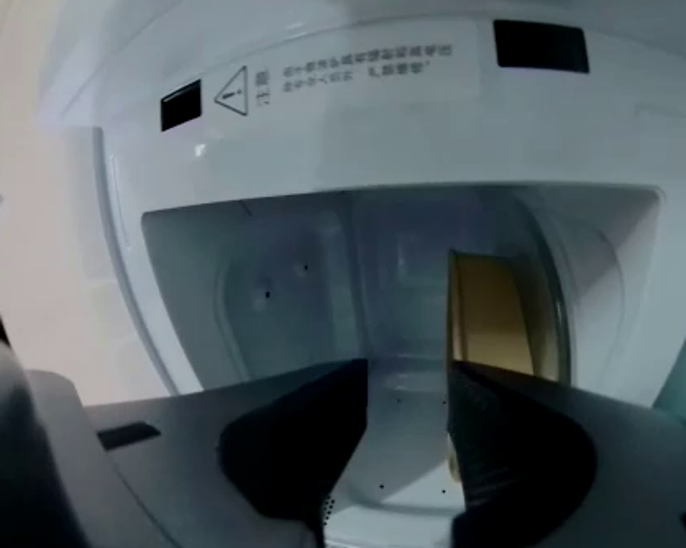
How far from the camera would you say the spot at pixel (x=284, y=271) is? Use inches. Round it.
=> 9 inches
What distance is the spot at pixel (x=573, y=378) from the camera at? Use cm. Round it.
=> 7 centimeters
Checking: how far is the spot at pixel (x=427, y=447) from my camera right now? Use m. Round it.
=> 0.25 meters
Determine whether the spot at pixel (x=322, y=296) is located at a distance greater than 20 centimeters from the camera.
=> yes
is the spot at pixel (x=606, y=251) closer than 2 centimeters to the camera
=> no
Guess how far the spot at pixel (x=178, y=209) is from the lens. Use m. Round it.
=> 0.10 meters
